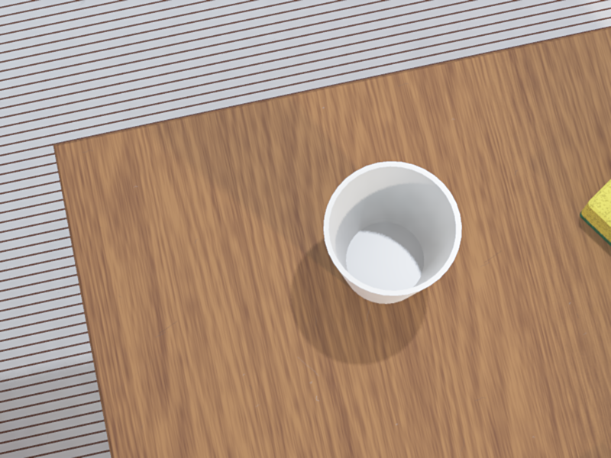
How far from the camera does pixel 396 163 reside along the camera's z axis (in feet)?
2.974

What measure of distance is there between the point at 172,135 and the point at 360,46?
861mm

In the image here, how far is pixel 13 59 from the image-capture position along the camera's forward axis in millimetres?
1850

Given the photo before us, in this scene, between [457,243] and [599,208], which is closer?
[457,243]

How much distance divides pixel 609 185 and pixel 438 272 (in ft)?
0.528

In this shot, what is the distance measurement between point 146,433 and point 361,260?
19.2 centimetres

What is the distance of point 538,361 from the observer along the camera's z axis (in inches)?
38.75

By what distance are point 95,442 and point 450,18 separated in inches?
27.97

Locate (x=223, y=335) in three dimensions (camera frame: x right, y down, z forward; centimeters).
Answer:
(-5.7, 7.4, 99.0)

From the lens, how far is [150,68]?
1846 millimetres

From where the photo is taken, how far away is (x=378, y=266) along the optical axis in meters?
0.996

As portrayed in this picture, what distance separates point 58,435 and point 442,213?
0.945 metres

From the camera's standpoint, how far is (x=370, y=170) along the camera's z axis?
2.976 ft

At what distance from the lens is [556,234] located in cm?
100.4

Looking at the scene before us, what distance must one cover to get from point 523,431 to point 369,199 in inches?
7.58

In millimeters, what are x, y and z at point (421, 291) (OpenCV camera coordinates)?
(82, 44, 996)

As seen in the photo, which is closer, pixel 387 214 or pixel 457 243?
pixel 457 243

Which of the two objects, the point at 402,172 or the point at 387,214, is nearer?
the point at 402,172

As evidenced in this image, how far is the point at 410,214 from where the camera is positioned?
974 millimetres

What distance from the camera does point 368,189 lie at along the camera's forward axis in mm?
937

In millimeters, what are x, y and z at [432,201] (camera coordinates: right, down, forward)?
(83, -18, 930)
